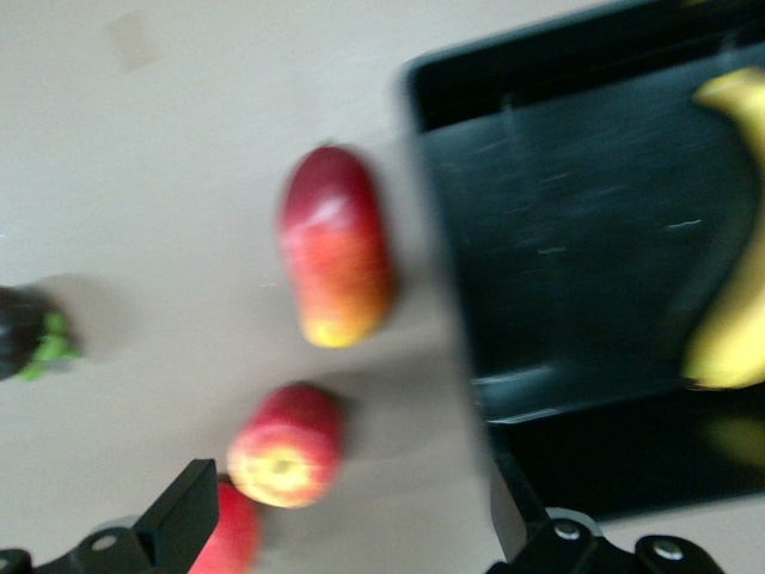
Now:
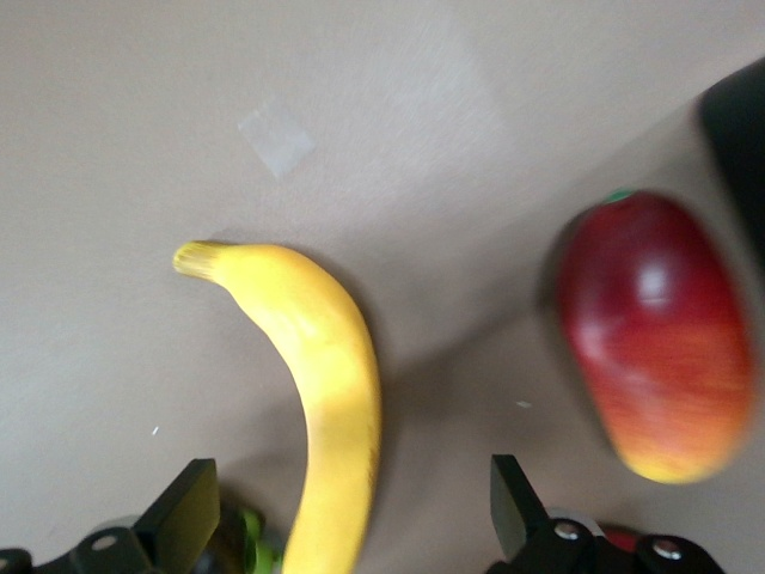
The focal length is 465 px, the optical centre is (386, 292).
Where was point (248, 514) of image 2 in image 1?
[54, 316]
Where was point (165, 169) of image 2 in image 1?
[40, 39]
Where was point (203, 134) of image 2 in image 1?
[74, 23]
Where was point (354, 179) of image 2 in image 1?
[178, 90]
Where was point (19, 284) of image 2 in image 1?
out of view
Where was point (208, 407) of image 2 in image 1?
[42, 228]
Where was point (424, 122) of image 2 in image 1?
[234, 63]
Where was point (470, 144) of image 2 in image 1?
[262, 87]
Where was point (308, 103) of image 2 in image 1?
[156, 25]
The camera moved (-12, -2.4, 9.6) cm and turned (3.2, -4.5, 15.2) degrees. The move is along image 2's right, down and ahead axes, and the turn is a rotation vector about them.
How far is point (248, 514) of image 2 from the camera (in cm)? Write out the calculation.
In image 1: (54, 316)
Lens distortion: small
Corrected for the turn = (54, 316) rotated by (-3.2, 4.5, -15.2) degrees = (123, 418)
Disparity in x = 123 - 248 = -125 px
Pixels from centre = 123 - 386 = -263 px
Depth = (focal length * move right - pixels from centre * move ahead) / disparity = (465 * (-12) - (-263) * 9.6) / (-125) = (-5580 - (-2524.8)) / (-125) = -3055.2 / (-125) = 24.4 cm
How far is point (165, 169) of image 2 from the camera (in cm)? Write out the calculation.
In image 1: (40, 39)
Lens distortion: small
Corrected for the turn = (40, 39) rotated by (-3.2, 4.5, -15.2) degrees = (55, 170)
Disparity in x = 55 - 165 = -110 px
Pixels from centre = 55 - 386 = -331 px
Depth = (focal length * move right - pixels from centre * move ahead) / disparity = (465 * (-12) - (-331) * 9.6) / (-110) = (-5580 - (-3177.6)) / (-110) = -2402.4 / (-110) = 21.8 cm
